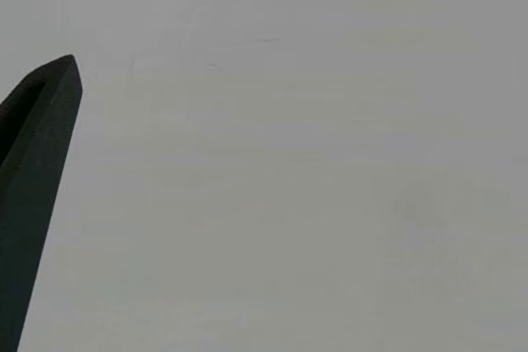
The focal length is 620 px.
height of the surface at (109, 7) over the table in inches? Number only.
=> 0.0
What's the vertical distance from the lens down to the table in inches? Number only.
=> 7.7
